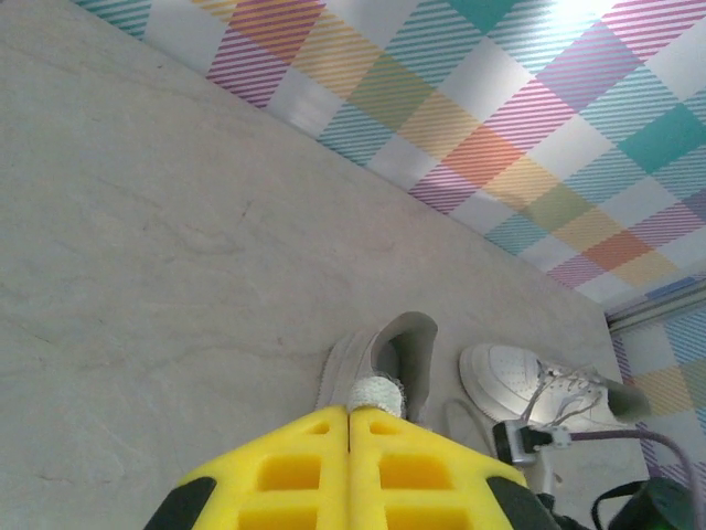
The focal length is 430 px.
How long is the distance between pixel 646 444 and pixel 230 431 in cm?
83.0

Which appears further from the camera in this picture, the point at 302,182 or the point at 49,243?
the point at 302,182

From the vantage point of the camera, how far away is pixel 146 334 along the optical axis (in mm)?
391

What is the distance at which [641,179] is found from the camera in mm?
658

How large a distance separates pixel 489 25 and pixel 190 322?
0.47m

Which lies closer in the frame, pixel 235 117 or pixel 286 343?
pixel 286 343

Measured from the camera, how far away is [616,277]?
851 millimetres

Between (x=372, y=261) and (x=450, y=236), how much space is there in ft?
0.65

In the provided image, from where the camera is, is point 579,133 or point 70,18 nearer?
point 70,18

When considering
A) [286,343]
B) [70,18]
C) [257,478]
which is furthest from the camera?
[70,18]

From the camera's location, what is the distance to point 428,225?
712mm

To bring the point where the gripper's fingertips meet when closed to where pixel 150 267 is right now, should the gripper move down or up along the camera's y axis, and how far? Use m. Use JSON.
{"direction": "up", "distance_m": 0.034}

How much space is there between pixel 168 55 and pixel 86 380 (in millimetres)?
426

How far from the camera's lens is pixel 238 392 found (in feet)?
1.36

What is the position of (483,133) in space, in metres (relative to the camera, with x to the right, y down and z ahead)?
(0.197, -0.191, 0.620)

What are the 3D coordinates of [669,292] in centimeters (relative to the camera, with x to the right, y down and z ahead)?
(65.3, 5.2, 86.8)

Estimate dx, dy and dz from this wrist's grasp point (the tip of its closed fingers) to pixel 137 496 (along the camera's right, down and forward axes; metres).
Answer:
(-0.163, 0.143, 0.239)

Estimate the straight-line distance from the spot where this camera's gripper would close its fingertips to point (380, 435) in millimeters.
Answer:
17

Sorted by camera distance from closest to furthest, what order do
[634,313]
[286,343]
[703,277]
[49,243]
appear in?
[49,243] < [286,343] < [703,277] < [634,313]

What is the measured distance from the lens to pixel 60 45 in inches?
18.78

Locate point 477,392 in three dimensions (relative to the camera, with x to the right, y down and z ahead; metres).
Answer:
(0.172, 0.167, 0.571)

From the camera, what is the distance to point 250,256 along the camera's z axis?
1.614ft

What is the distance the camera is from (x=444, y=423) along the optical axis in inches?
21.16

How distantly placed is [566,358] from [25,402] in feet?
2.52

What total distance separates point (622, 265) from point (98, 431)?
88.0 cm

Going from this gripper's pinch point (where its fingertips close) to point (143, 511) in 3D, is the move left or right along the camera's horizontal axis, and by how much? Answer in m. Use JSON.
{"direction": "left", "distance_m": 0.157}

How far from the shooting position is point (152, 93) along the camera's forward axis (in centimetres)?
52.0
